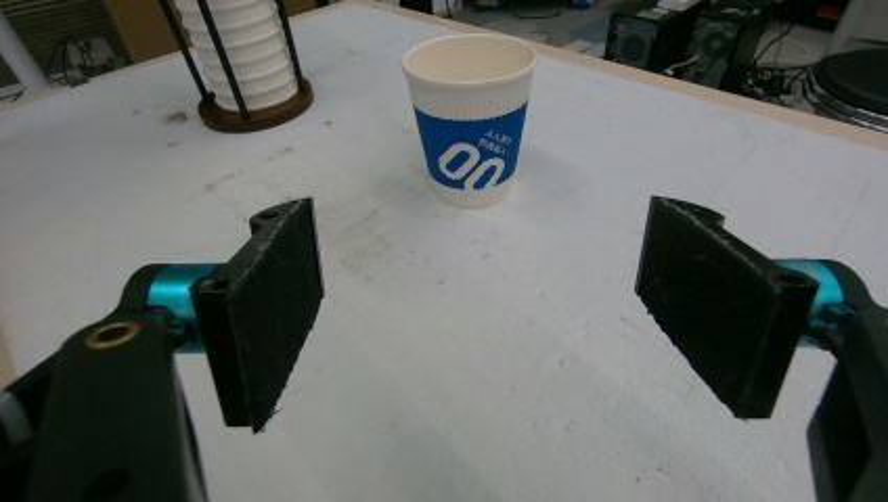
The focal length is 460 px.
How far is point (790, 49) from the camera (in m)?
2.055
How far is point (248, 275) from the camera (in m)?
0.076
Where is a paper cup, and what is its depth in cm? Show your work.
Position in the image: (470, 70)
Opposite edges: (469, 34), (469, 206)
Apparent size = 206 - 34 = 172 px
True size ~ 11.1 cm
Depth = focal length * true size / apparent size = 460 * 11.1 / 172 = 29.7 cm
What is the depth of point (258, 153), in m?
0.380
